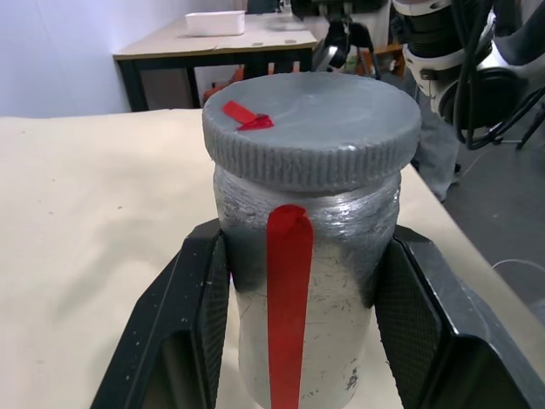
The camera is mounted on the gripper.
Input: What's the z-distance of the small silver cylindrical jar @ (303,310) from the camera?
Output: 7.8 cm
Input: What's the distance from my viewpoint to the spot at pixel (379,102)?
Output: 7.8 cm
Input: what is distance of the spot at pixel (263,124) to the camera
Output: 6.8 cm
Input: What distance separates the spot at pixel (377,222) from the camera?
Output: 7.1 cm
